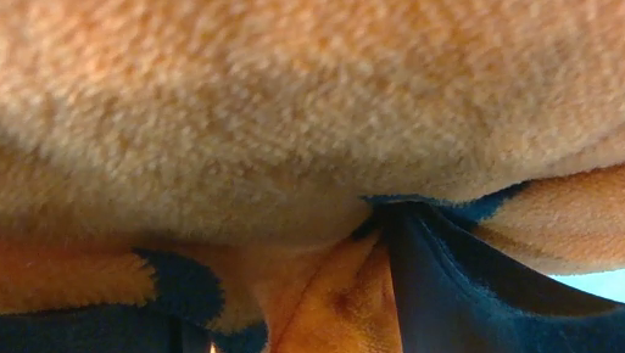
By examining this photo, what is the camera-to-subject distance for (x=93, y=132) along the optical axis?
6.8 centimetres

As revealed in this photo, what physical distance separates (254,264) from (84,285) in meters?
0.037

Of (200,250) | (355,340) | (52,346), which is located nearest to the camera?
(52,346)

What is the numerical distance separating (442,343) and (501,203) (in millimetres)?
36

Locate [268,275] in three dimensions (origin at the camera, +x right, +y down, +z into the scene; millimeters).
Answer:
(-9, 21, 114)

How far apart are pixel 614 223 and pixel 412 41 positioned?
0.230 ft

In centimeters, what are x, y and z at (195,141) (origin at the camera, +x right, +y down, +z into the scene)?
(-1.6, -0.5, 7.4)

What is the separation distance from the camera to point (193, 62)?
6.2cm

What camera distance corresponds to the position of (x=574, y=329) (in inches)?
1.77

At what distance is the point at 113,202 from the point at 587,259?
0.329 feet

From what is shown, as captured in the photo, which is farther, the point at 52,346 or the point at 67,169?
the point at 67,169

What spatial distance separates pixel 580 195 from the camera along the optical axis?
10.7cm

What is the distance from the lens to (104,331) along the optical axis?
63mm

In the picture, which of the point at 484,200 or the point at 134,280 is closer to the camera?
the point at 134,280

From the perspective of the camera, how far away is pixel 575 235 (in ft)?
0.370

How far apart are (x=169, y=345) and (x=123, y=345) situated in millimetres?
22

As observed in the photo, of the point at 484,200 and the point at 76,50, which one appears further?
the point at 484,200

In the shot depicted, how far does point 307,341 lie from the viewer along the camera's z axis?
0.140 metres

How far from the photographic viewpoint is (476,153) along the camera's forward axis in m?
0.090

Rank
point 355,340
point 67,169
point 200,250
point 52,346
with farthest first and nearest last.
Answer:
point 355,340 → point 200,250 → point 67,169 → point 52,346

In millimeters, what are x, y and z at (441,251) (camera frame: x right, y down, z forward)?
(23, 13, 94)

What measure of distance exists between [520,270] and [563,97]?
29mm

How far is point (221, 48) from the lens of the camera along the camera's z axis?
0.062 metres
